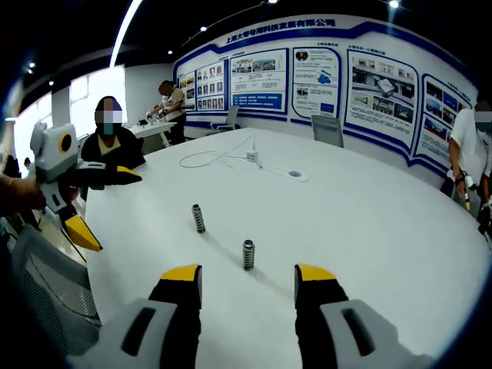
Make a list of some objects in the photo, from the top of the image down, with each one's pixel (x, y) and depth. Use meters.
- information poster: [316, 70]; 1.556 m
- information poster: [258, 80]; 2.175 m
- information poster: [187, 84]; 3.373 m
- information poster: [211, 90]; 2.937 m
- gray mesh chair: [230, 124]; 2.699 m
- gray mesh chair: [326, 129]; 1.320 m
- metal spring: [196, 210]; 0.259 m
- metal spring: [248, 246]; 0.194 m

